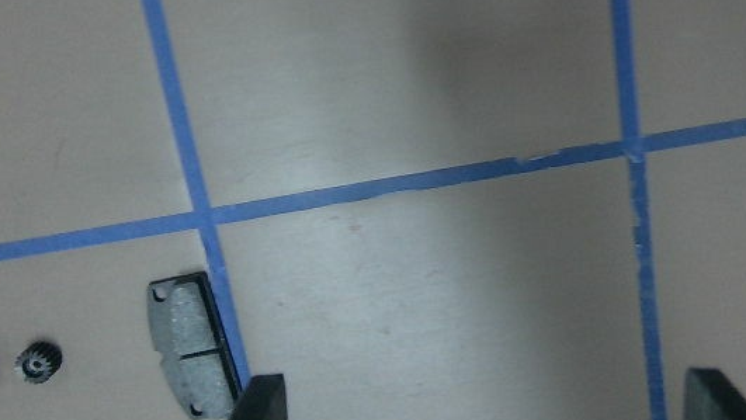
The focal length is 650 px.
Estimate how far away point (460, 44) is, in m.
0.353
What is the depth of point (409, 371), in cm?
39.4
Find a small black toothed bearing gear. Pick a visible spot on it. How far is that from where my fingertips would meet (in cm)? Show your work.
Where the fingertips would meet: at (481, 384), depth ≈ 16.0 cm
Small black toothed bearing gear: at (38, 363), depth ≈ 38.7 cm
Ahead = object depth − fingertip depth = 38.7 − 16.0 = 22.7 cm
Right of the fingertips ≈ -24.8 cm
Down from the fingertips ≈ 7.0 cm
Distance = √(ahead² + right² + down²) = √(22.7² + (-24.8)² + 7.0²) = 34.3 cm
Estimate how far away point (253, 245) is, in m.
0.377
